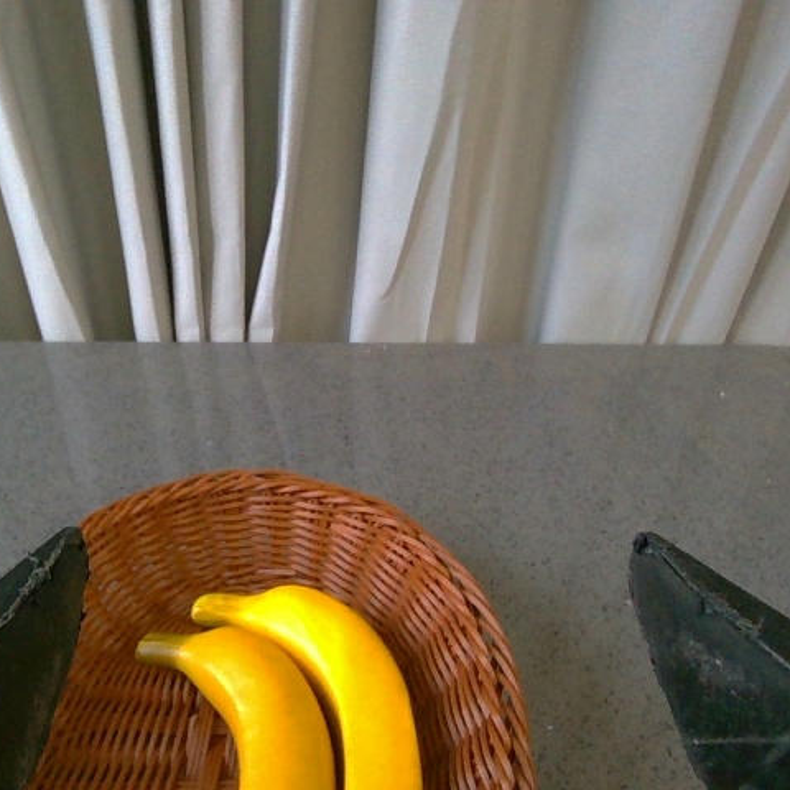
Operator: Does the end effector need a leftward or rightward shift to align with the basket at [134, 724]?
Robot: left
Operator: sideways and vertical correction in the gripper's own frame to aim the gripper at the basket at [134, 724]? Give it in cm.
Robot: left 9.0 cm; down 21.9 cm
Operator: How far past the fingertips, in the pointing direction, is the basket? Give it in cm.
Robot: about 11.6 cm
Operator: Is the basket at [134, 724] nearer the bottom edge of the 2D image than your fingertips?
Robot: yes
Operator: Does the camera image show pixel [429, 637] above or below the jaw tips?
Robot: below
